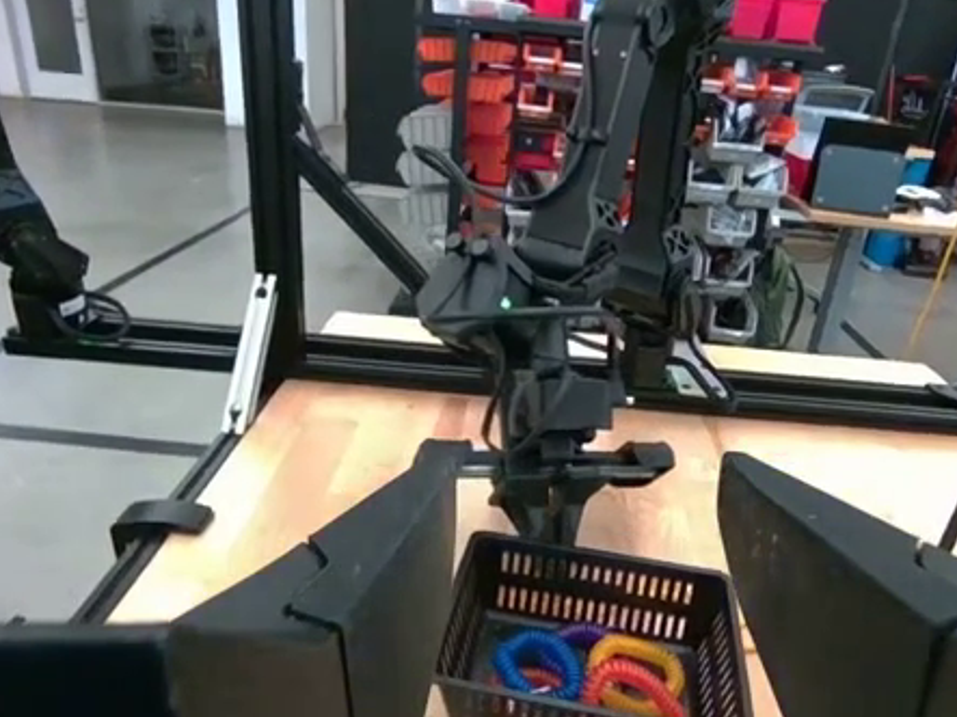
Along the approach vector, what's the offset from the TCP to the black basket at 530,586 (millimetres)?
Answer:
261
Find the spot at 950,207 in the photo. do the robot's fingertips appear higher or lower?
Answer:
lower
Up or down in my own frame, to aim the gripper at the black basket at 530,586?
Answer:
down
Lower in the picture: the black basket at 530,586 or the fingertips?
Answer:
the black basket at 530,586
